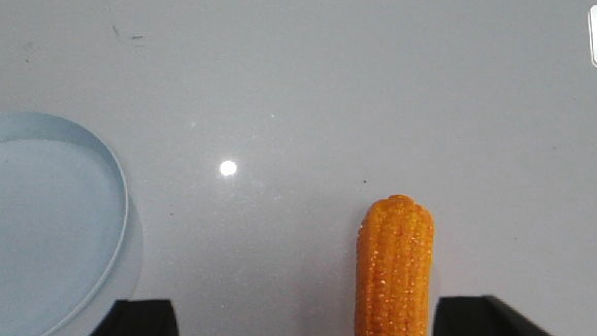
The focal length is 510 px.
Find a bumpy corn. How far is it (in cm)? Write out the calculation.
Location: (396, 234)
Edge pixels: (355, 312), (427, 316)
Size in the image = √((427 - 355)² + (316 - 312)²) = 72 px
Physical size ≈ 4.0 cm
Depth = focal length · physical size / size in the image = 510 · 4.0 / 72 = 28.3 cm
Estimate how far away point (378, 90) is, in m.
0.412
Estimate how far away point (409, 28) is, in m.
0.443
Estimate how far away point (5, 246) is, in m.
0.351
